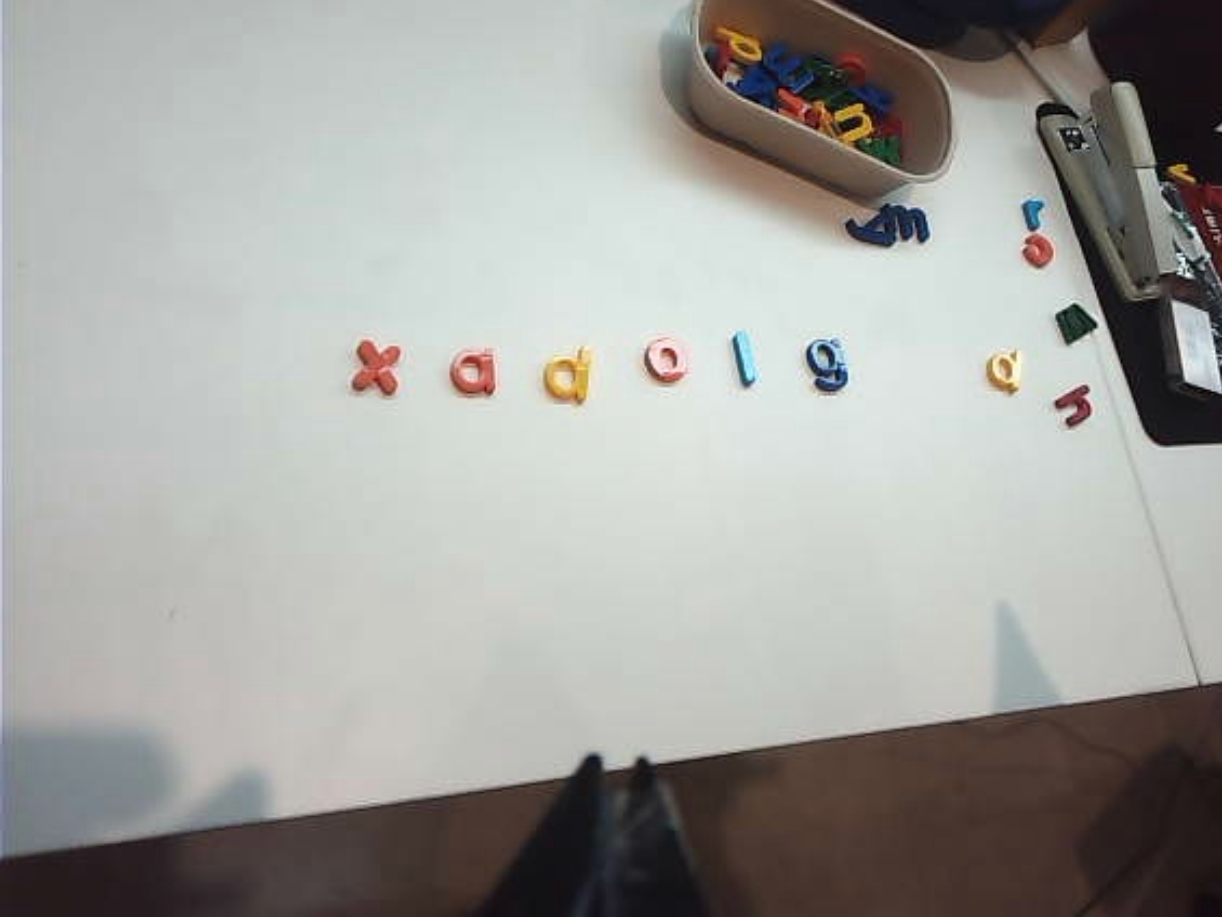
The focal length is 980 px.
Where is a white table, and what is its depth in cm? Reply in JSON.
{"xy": [260, 139], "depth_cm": 49.1}
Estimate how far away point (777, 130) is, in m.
0.599
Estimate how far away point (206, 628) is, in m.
0.401
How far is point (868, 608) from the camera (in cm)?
53.6
